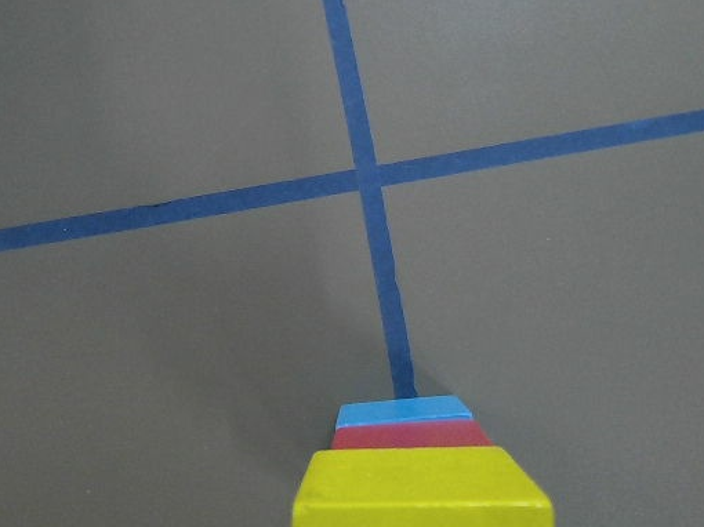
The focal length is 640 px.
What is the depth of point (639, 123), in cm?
29.0
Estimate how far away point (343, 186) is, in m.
0.285
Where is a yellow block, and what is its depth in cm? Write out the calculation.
Position in the image: (402, 497)
Endpoints: (297, 498), (547, 498)
Size in pixels = 547 - 297 = 250 px
True size ≈ 5.4 cm
Distance = focal length × true size / size in pixels = 640 × 5.4 / 250 = 13.8 cm
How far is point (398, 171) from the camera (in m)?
0.286
